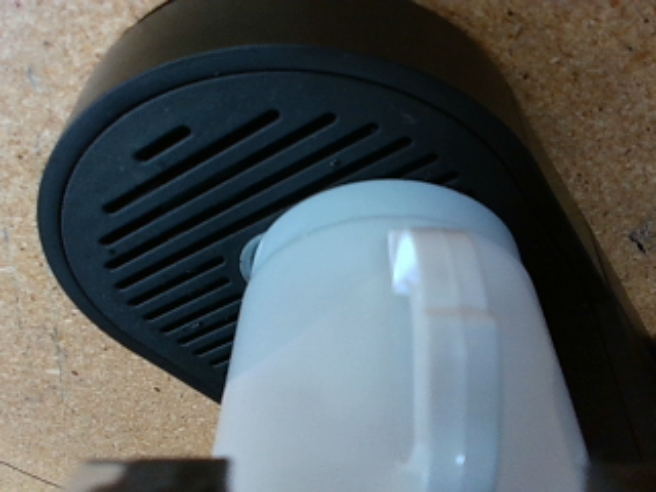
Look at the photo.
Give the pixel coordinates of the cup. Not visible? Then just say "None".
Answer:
(388, 349)
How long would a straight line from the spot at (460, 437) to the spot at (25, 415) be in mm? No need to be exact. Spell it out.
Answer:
two hundred thirty-nine millimetres
